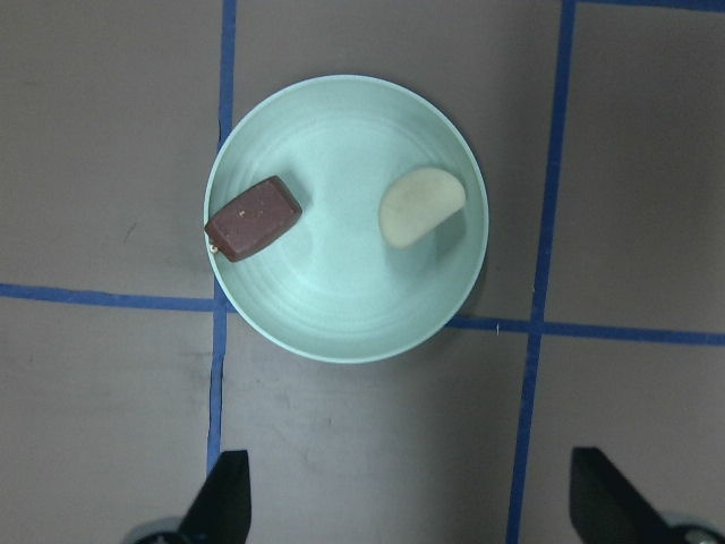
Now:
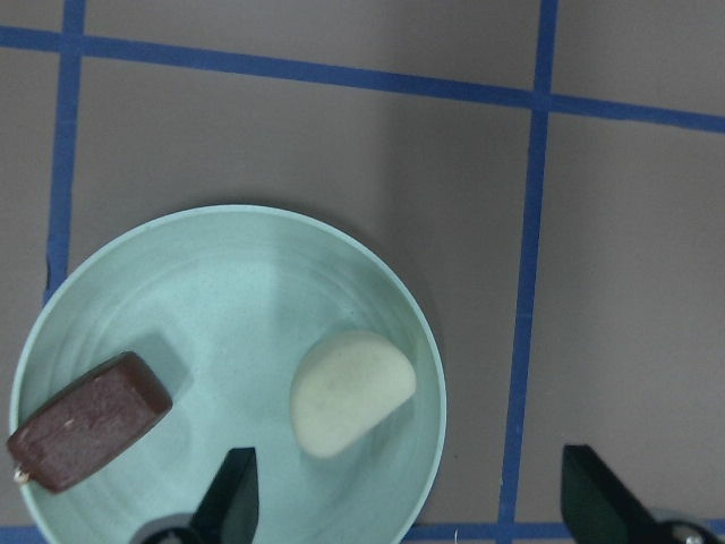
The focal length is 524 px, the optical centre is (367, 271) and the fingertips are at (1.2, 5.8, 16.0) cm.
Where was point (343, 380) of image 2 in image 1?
[414, 193]
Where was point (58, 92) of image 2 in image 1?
[223, 6]
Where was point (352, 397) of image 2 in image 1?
[420, 204]
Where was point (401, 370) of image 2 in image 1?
[455, 188]
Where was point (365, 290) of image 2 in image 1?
[431, 140]
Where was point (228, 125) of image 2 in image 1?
[336, 22]
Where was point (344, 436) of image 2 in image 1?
[415, 232]
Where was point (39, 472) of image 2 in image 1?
[224, 243]
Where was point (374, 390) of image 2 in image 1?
[435, 200]
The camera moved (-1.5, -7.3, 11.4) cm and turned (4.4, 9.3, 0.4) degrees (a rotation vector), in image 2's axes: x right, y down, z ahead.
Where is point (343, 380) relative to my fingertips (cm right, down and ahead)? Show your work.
In image 1: (414, 193)
Lens distortion: small
Without the rotation = (414, 193) rotated by (-4.4, -9.3, -0.4) degrees = (328, 234)
Disparity in y = 234 - 380 = -146 px
Pixels from centre = 234 - 271 = -37 px
Depth = (focal length · move down - pixels from centre · move ahead) / disparity = (524 · (-7.3) - (-37) · 11.4) / (-146) = (-3825.2 - (-421.8)) / (-146) = -3403.4 / (-146) = 23.3 cm
Right of the camera = (x - centre x) · depth / focal length = (343 - 367) · 23.3 / 524 = -1.1 cm
Down from the camera = (y - centre y) · depth / focal length = (380 - 271) · 23.3 / 524 = 4.8 cm
Offset = (right, down, depth) - fingertips = (-1.1, 4.8, 23.3) - (1.2, 5.8, 16.0) = (-2.3, -1.0, 7.3) cm
Would closing now pinch that exact spot? no
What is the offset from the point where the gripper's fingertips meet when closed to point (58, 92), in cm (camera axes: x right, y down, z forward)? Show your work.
In image 1: (223, 6)
Lens distortion: small
Without the rotation = (223, 6) rotated by (-4.4, -9.3, -0.4) degrees = (132, 42)
Disparity in x = 132 - 58 = 74 px
Pixels from centre = 132 - 367 = -235 px
Depth = (focal length · move right - pixels from centre · move ahead) / disparity = (524 · (-1.5) - (-235) · 11.4) / 74 = (-786 - (-2679)) / 74 = 1893 / 74 = 25.6 cm
Right of the camera = (x - centre x) · depth / focal length = (58 - 367) · 25.6 / 524 = -15.1 cm
Down from the camera = (y - centre y) · depth / focal length = (92 - 271) · 25.6 / 524 = -8.7 cm
Offset = (right, down, depth) - fingertips = (-15.1, -8.7, 25.6) - (1.2, 5.8, 16.0) = (-16.3, -14.5, 9.6) cm
Would closing now pinch that exact spot? no
